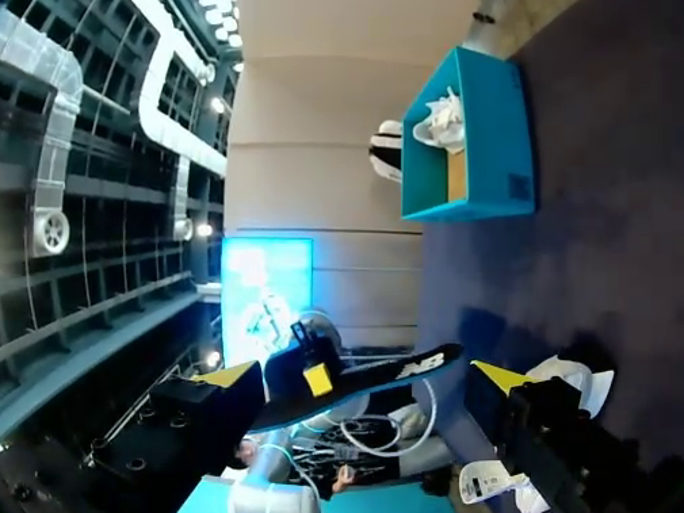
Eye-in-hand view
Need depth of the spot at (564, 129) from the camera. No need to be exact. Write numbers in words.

Thirty-one centimetres.

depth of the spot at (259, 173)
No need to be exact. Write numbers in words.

Two hundred one centimetres.

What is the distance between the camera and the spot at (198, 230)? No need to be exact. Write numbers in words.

Five hundred sixty-three centimetres.

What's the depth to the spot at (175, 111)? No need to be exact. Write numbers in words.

Four hundred fifteen centimetres.

